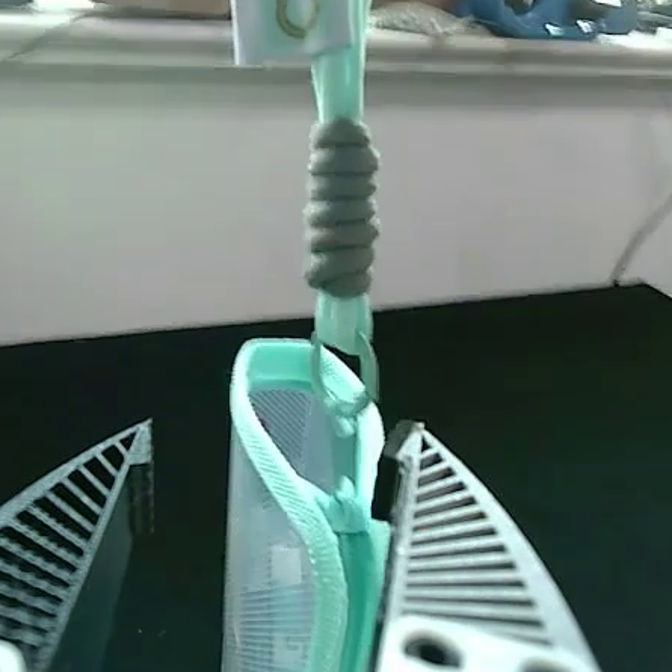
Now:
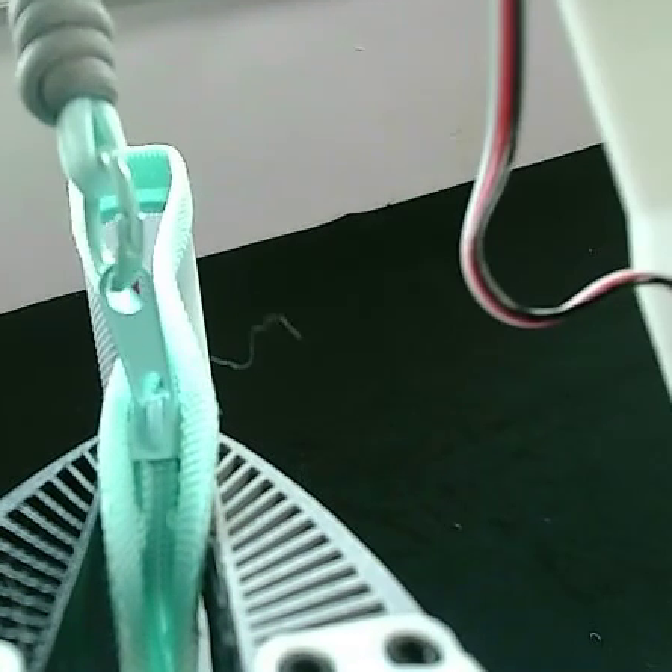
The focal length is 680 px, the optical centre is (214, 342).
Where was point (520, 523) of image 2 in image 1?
hidden
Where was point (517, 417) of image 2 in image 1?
hidden
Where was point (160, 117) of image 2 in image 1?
[194, 185]
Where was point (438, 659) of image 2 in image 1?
on the gripper
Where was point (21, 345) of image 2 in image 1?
[22, 377]
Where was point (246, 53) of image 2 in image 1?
[285, 142]
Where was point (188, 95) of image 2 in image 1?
[223, 171]
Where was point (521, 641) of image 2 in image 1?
out of view
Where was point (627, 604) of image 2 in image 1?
out of view
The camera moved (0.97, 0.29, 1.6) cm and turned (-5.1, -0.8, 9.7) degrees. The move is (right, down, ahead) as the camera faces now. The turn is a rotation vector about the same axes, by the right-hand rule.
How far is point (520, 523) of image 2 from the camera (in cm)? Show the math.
In image 1: hidden, so can't triangulate
Estimated depth ≈ 39.3 cm
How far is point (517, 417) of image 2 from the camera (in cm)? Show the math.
In image 1: hidden, so can't triangulate
Estimated depth ≈ 46.2 cm
